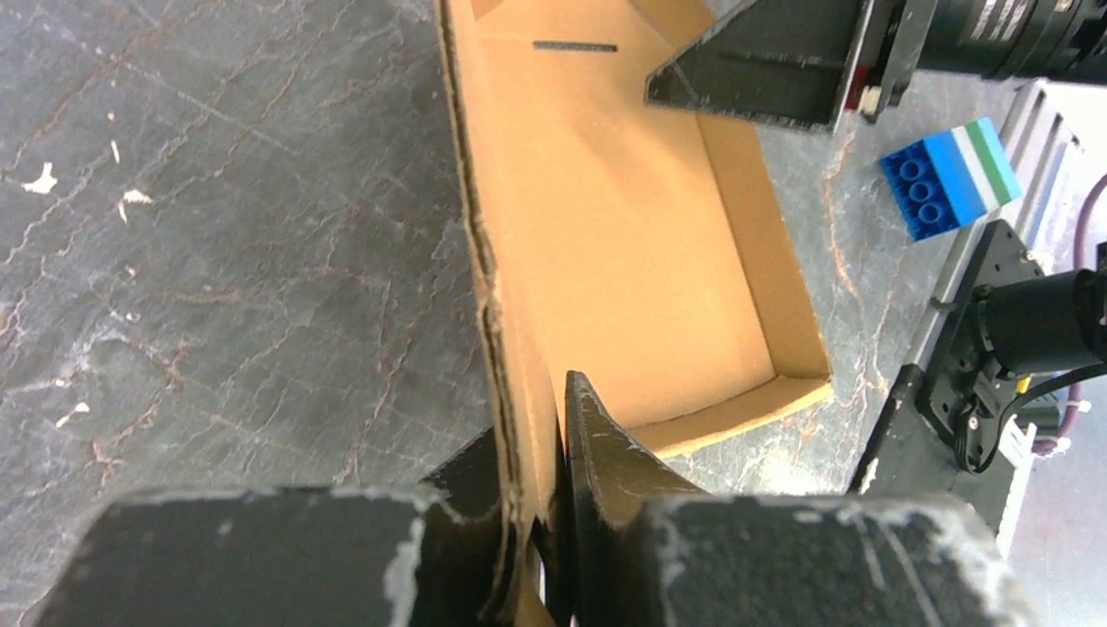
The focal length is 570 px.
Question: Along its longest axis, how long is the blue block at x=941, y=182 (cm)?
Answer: About 6.4 centimeters

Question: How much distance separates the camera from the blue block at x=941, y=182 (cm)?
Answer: About 37.1 centimeters

